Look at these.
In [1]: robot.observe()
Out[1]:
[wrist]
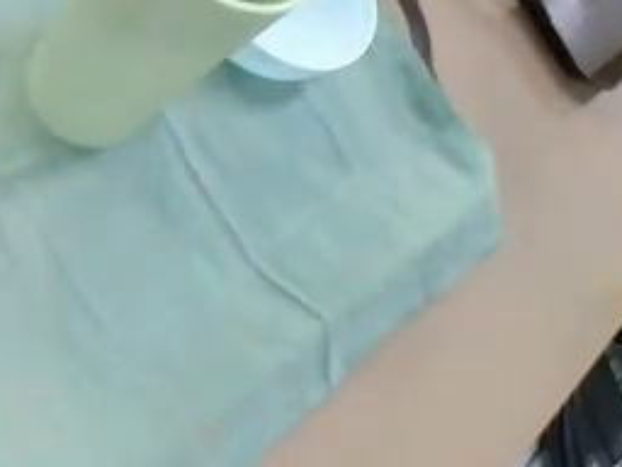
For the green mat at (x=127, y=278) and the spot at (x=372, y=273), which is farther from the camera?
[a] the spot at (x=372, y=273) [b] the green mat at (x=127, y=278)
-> [a] the spot at (x=372, y=273)
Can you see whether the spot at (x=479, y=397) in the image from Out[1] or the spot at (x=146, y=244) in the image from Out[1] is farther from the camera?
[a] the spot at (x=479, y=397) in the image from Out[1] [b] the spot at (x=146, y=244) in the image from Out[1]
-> [a] the spot at (x=479, y=397) in the image from Out[1]
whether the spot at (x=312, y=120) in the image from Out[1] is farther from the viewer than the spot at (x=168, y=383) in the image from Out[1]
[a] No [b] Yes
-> [b] Yes
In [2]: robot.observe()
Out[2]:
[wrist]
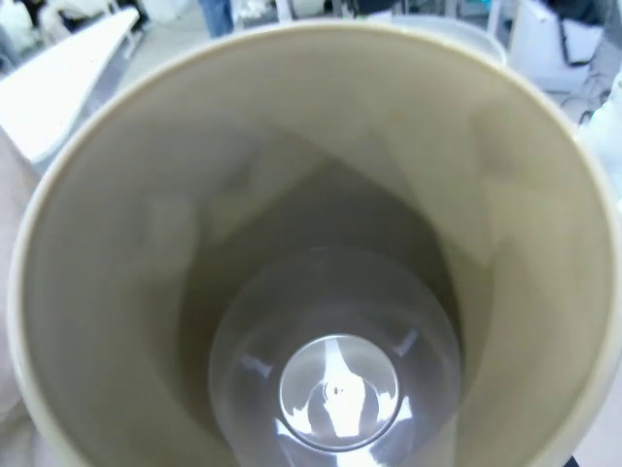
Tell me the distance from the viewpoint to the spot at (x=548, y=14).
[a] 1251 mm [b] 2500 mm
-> [a] 1251 mm
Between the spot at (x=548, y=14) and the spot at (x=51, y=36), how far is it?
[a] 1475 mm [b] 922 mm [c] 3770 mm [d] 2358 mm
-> [c] 3770 mm
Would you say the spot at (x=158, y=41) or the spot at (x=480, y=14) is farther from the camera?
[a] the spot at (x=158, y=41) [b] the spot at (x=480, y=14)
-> [a] the spot at (x=158, y=41)
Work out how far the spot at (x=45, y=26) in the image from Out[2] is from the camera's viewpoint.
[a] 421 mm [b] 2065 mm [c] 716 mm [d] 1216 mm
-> [b] 2065 mm
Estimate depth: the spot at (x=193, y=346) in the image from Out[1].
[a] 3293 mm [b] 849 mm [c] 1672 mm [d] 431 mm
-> [d] 431 mm
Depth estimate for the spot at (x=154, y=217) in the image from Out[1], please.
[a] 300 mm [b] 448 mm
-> [b] 448 mm
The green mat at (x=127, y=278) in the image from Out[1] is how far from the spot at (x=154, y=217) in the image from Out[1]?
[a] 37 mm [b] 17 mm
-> [a] 37 mm
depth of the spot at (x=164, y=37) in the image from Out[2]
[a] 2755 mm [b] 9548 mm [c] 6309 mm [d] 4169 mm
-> [a] 2755 mm
